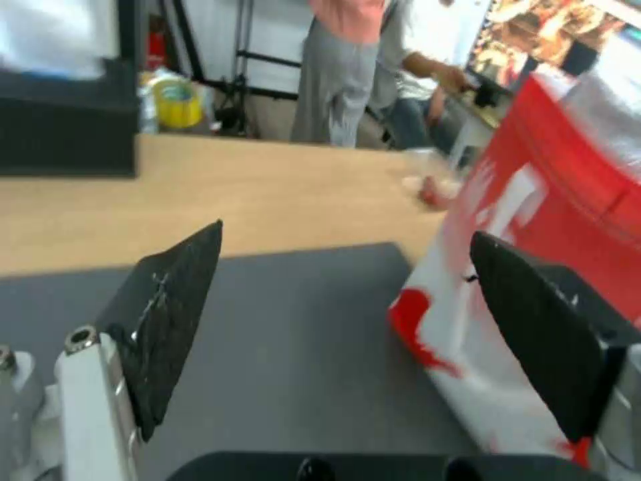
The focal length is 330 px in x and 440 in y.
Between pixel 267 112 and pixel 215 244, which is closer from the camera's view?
pixel 215 244

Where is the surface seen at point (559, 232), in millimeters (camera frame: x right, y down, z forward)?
(183, -5, 243)

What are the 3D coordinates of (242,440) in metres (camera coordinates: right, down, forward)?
(-0.076, 0.148, 0.321)

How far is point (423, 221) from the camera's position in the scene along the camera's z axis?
70.1cm

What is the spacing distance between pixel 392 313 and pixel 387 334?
2.5 centimetres

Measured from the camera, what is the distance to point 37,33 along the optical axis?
1.290ft

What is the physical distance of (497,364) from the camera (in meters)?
0.307

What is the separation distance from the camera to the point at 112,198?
471mm

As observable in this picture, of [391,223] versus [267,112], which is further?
[267,112]

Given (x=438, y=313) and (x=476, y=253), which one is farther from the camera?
(x=438, y=313)

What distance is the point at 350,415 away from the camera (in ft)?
1.226

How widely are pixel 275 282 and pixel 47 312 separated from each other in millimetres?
257

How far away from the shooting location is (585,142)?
22.5 centimetres

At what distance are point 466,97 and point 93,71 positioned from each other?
151.9 cm

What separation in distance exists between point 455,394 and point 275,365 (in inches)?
8.03

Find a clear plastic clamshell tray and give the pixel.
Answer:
[431, 181]

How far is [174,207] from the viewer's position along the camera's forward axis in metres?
0.496

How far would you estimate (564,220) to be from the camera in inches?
9.43
